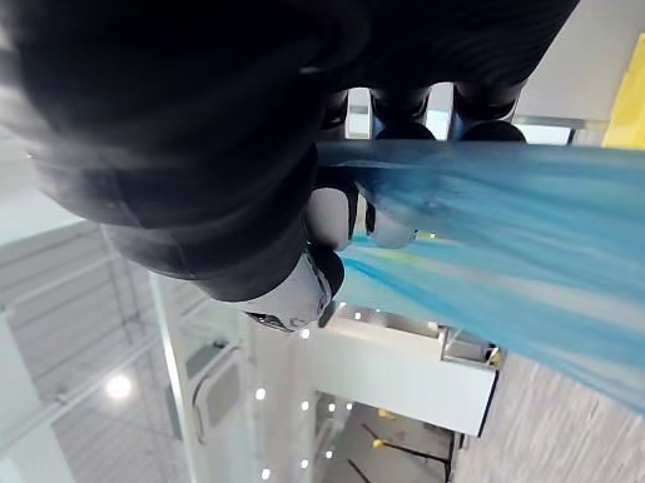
Which is farther away in this picture, the spot at <273, 304> or the spot at <386, 86>?
=> That would be the spot at <273, 304>.
Estimate the camera's range to the bag at <589, 273>.
=> The camera is 8.9 cm from the bag at <589, 273>.
Which would the camera see as farther away: the spot at <629, 279> or the spot at <232, 48>?
=> It's the spot at <629, 279>.
Distance of the spot at <273, 304> relative to the bag at <589, 273>?
=> roughly 7.8 cm
Straight-line distance, the spot at <470, 260> to the spot at <341, 179>?
=> ~4.4 cm
Can you tell how far the spot at <341, 179> is from the camera?
=> I'd say 10.6 cm.
Please report the distance between the lens and the spot at <470, 260>.
=> It's 10.8 cm away.
